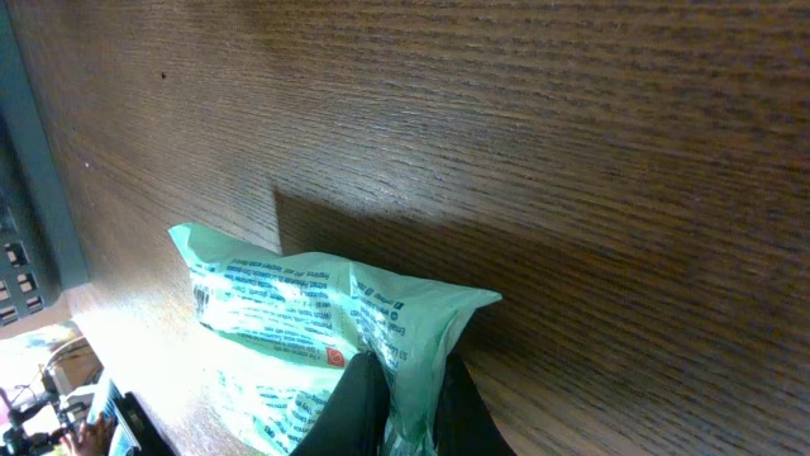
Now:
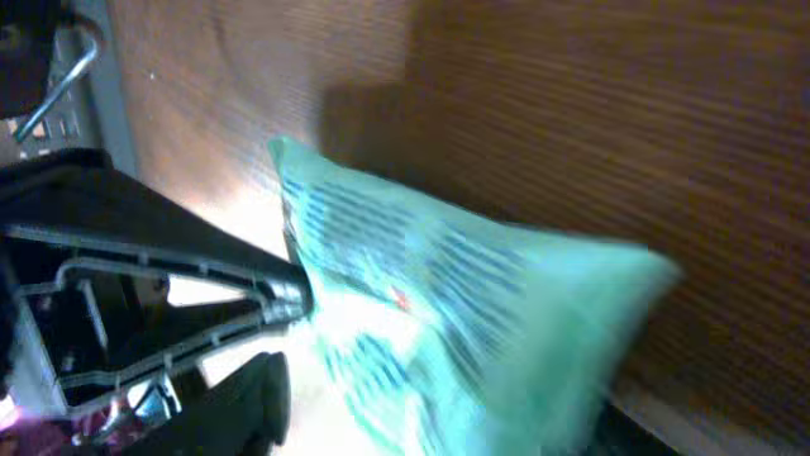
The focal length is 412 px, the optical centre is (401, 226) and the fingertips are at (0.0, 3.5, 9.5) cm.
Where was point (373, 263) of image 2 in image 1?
[300, 325]
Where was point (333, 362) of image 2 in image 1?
[274, 429]
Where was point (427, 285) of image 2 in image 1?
[354, 334]
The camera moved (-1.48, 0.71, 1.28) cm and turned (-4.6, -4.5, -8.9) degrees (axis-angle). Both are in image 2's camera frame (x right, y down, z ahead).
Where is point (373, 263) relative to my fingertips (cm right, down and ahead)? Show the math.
In image 1: (300, 325)
Lens distortion: small
Corrected for the turn = (300, 325) rotated by (4.6, 4.5, 8.9) degrees = (324, 276)
Disparity in x = 324 - 373 = -49 px
Pixels from centre = 324 - 401 = -77 px
Depth = (focal length · move right - pixels from centre · move ahead) / disparity = (412 · (-1.48) - (-77) · 1.28) / (-49) = (-609.76 - (-98.56)) / (-49) = -511.2 / (-49) = 10.4 cm
Right of the camera = (x - centre x) · depth / focal length = (373 - 401) · 10.4 / 412 = -0.7 cm
Down from the camera = (y - centre y) · depth / focal length = (263 - 226) · 10.4 / 412 = 0.9 cm
Offset = (right, down, depth) - fingertips = (-0.7, 0.9, 10.4) - (0.0, 3.5, 9.5) = (-0.7, -2.6, 0.9) cm
Would the fingertips close on that exact spot? no
